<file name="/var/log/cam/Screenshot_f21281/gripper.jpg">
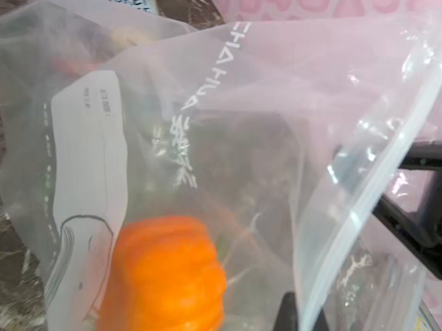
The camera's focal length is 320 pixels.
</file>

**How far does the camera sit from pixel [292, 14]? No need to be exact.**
That's 59 centimeters.

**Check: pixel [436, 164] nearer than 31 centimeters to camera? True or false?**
True.

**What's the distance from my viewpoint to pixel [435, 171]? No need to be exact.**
Roughly 16 centimeters from the viewpoint.

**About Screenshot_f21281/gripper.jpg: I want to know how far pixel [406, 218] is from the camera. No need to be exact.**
Pixel [406, 218] sits about 16 centimeters away.

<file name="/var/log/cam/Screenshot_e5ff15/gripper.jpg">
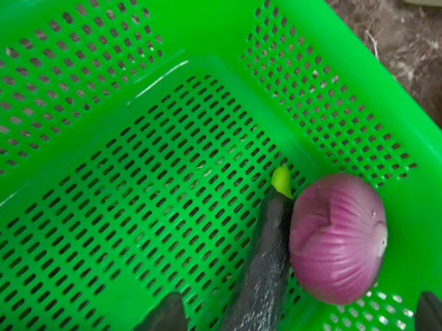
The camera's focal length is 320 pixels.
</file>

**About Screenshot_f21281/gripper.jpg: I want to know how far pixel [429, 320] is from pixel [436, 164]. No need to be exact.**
Around 64 centimeters.

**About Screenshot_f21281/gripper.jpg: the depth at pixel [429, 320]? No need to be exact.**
I'd say 61 centimeters.

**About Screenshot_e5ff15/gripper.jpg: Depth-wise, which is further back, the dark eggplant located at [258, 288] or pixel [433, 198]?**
The dark eggplant located at [258, 288].

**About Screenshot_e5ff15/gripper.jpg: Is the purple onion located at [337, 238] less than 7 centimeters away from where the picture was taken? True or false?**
False.

